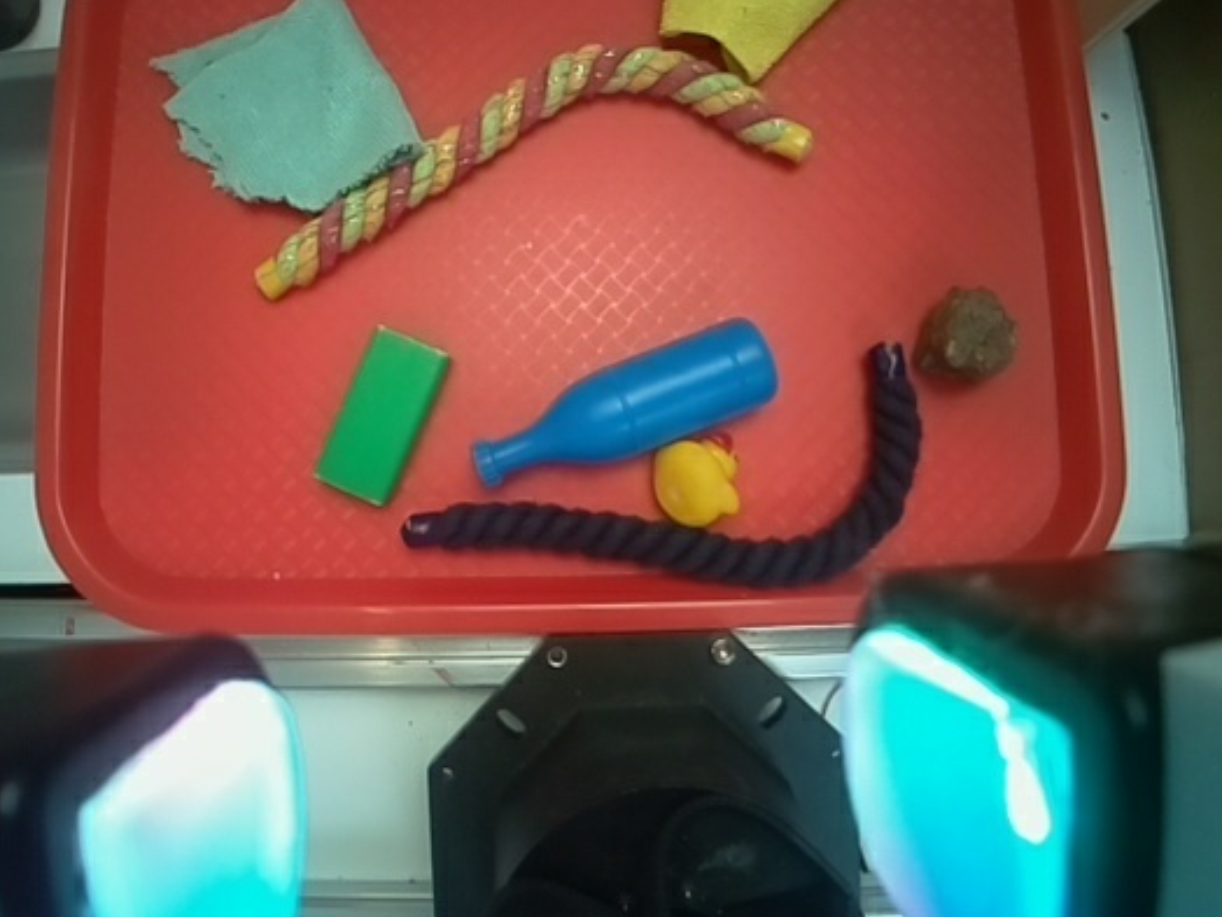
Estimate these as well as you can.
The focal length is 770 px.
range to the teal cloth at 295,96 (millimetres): 299
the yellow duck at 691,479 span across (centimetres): 3.0
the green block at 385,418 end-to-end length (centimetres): 6.3
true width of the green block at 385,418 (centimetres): 3.0
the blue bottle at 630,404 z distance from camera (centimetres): 27.6
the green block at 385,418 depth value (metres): 0.286
